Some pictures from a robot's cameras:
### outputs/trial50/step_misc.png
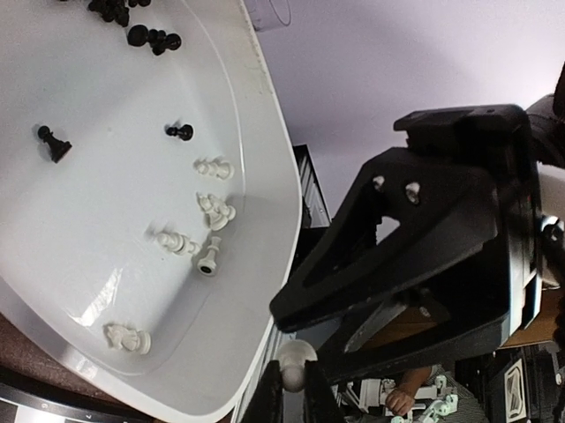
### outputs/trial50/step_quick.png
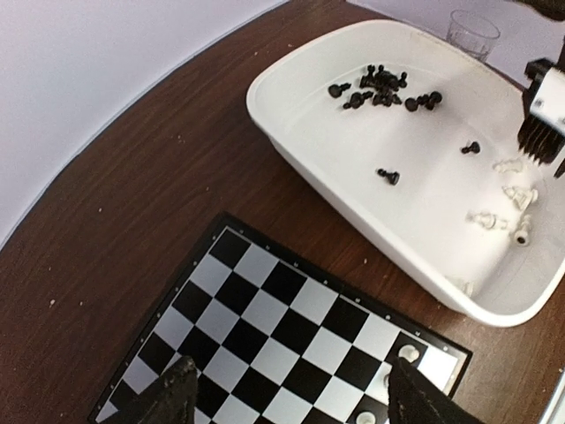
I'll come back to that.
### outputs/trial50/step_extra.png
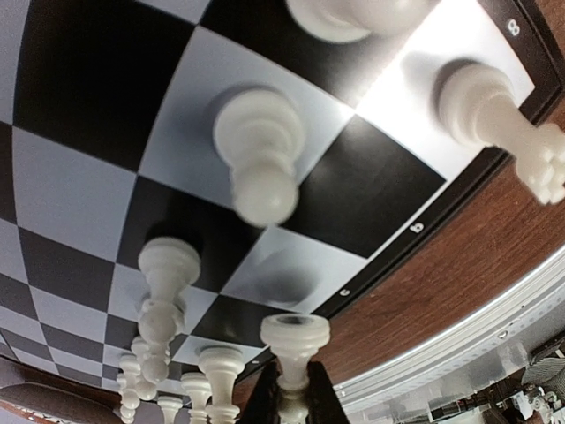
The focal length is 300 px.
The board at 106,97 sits 4.3 cm from the camera.
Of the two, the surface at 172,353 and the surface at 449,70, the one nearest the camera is the surface at 449,70.
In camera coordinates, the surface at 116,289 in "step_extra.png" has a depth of 7.9 cm.
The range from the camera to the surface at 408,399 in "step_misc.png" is 76.0 cm.
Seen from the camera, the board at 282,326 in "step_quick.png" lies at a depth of 24.9 cm.
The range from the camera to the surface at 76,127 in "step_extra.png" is 4.5 cm.
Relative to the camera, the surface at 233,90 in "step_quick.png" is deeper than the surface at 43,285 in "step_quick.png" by 10.5 cm.
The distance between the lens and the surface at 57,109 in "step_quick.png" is 33.9 cm.
